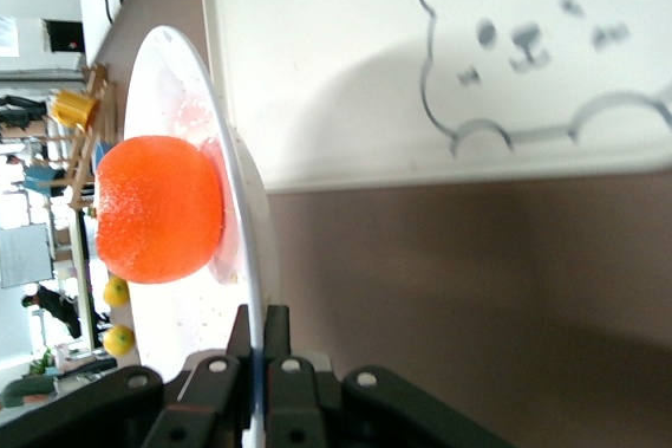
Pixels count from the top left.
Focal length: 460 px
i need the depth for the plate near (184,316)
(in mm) 269 millimeters
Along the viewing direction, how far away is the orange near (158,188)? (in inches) 8 inches
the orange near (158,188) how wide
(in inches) 2 inches
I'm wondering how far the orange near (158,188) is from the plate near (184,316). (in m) 0.10 meters
